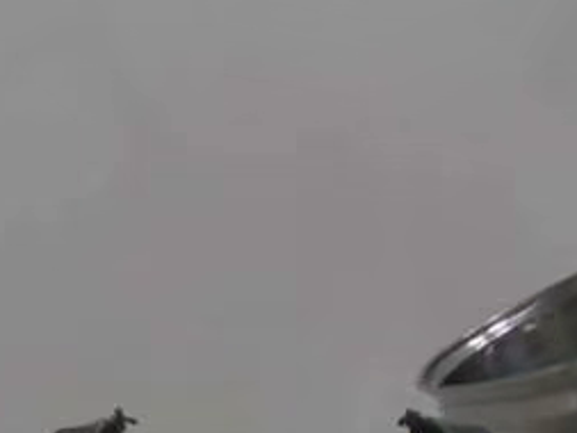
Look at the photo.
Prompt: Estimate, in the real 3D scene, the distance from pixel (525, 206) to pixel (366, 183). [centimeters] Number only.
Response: 14.8

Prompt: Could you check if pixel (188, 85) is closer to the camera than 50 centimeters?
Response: No.

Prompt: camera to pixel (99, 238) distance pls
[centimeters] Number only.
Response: 64.2

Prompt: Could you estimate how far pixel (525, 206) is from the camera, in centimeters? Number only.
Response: 70.3

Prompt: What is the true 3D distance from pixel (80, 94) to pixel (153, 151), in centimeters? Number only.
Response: 8.2

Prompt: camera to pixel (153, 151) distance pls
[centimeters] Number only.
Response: 65.9

